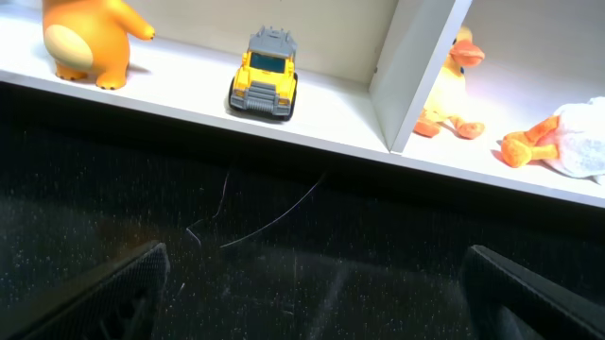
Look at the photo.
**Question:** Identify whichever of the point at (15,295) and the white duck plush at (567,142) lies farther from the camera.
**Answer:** the white duck plush at (567,142)

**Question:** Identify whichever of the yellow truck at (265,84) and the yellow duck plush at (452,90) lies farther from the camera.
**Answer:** the yellow duck plush

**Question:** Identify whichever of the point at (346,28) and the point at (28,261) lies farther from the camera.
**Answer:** the point at (346,28)

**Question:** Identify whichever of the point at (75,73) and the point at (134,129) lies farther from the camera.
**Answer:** the point at (134,129)

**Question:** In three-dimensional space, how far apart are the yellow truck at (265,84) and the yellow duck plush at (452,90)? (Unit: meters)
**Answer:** 0.220 meters

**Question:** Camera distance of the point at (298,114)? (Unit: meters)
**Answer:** 0.328 meters

